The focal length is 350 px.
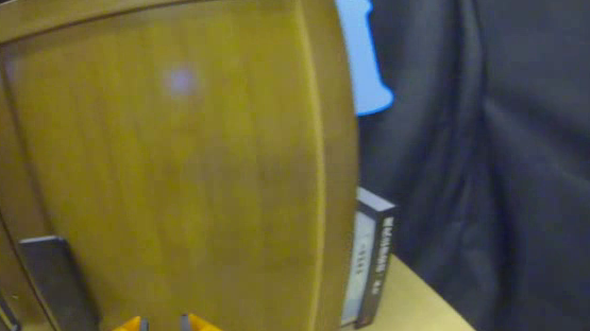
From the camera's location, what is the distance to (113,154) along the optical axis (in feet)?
0.695

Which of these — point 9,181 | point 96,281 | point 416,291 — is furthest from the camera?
point 416,291

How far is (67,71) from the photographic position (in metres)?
0.182

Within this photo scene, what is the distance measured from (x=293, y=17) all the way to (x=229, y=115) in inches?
3.86

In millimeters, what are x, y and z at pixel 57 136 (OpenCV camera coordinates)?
(-160, -25, 191)

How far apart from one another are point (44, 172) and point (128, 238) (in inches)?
3.49

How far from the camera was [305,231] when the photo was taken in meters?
0.300

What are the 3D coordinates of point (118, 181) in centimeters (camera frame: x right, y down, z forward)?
(-12.5, 1.3, 21.9)

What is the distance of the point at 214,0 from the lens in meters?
0.207

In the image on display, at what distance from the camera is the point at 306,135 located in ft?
0.876

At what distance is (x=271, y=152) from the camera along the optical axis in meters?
0.259

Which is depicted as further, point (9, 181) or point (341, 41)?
point (341, 41)

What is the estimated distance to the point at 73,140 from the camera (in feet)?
0.647

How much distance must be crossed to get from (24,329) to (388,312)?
63.8 cm

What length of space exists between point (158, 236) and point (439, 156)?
82.5 centimetres

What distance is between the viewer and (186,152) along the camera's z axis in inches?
9.18

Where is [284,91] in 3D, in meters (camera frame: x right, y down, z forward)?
(-0.005, -0.061, 0.248)

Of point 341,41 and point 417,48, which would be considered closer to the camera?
point 341,41

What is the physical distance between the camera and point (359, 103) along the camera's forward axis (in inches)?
30.11

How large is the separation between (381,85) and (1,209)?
2.510ft

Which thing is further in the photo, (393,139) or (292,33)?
(393,139)

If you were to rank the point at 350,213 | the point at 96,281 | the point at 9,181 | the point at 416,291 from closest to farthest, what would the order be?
the point at 9,181 < the point at 96,281 < the point at 350,213 < the point at 416,291

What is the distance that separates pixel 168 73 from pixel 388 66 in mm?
663
